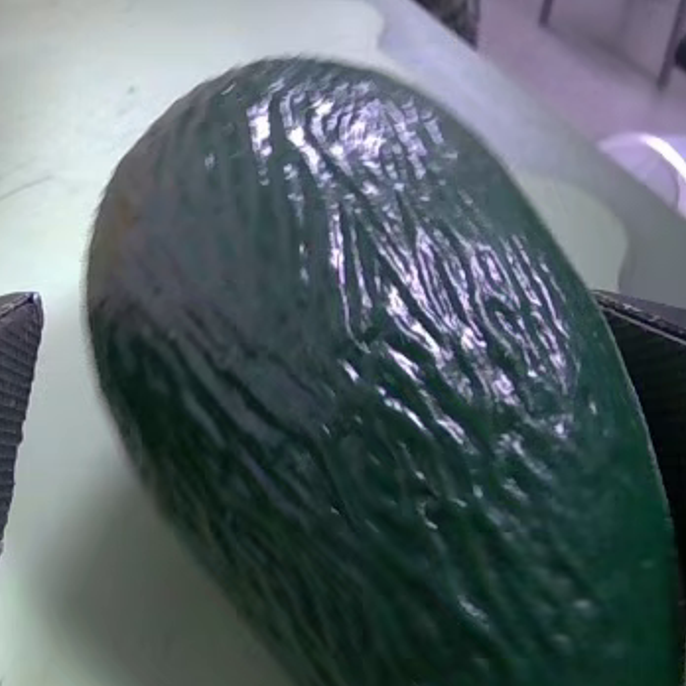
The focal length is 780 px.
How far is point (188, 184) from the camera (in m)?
0.083
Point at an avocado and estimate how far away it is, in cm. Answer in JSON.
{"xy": [365, 385], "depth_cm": 6.6}
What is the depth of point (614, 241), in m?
0.144
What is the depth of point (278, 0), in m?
0.230
